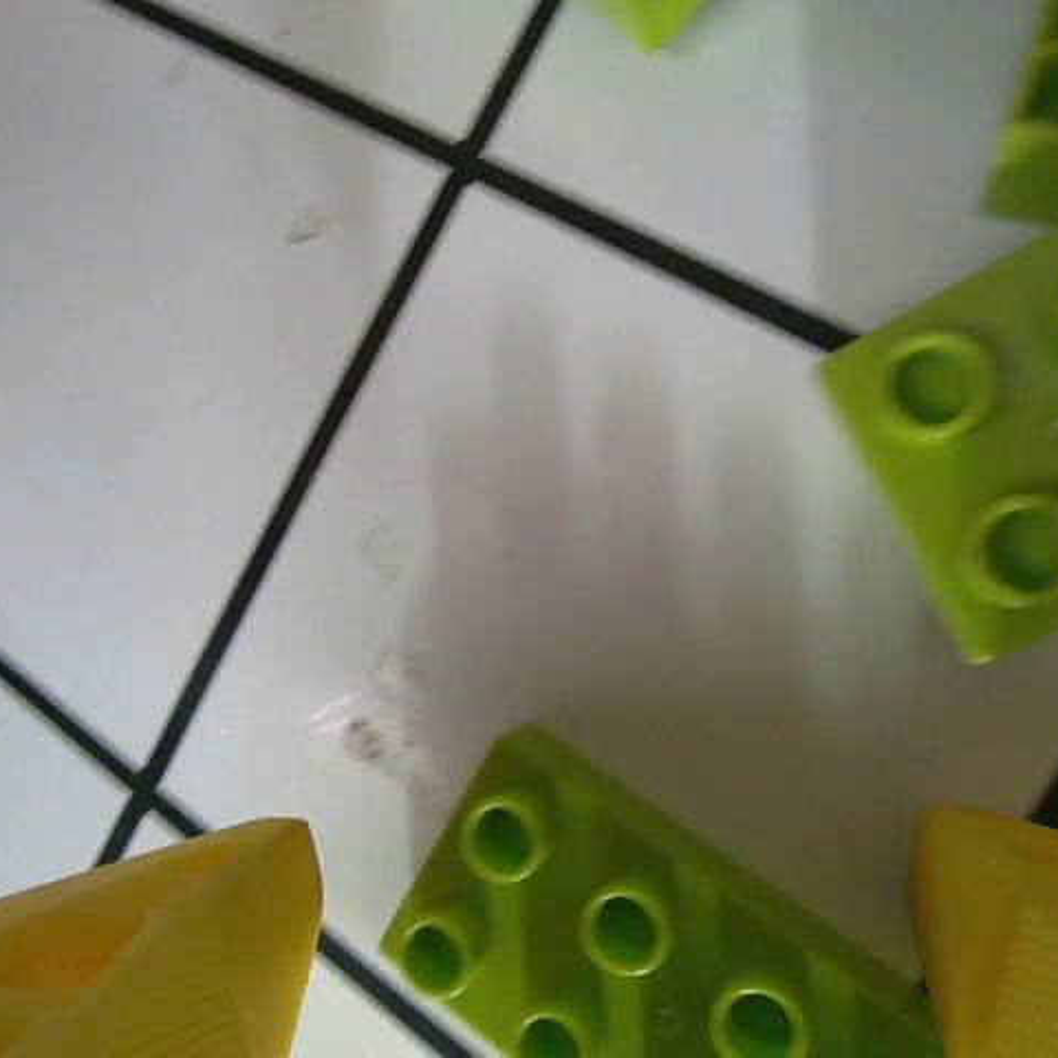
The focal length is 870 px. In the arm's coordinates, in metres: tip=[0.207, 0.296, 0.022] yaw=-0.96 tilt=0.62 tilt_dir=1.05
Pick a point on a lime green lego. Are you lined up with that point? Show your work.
Lime green lego: pixel (635, 913)
Where the gripper would land if lowered vertically: (616, 852)
Gap right in the image ≈ 0.002 m
Gap up in the image ≈ -0.006 m
Image right, in the arm's axes = (cos(yaw), sin(yaw)) = (cos(-0.96), sin(-0.96)) = (0.574, -0.819)
Image up, in the arm's axes = (-sin(yaw), cos(yaw)) = (0.819, 0.574)
Move = gap right * image right + gap up * image up = 0.002 * (0.574, -0.819) + (-0.006) * (0.819, 0.574) = (-0.004, -0.005) m
Target = tip + move = (0.207, 0.296) + (-0.004, -0.005) = (0.203, 0.291) m
Length of the move = sqrt((-0.004)^2 + (-0.005)^2) = 0.006 m
Lined up (within 0.02 m)? 0.006 < 0.02, so yes
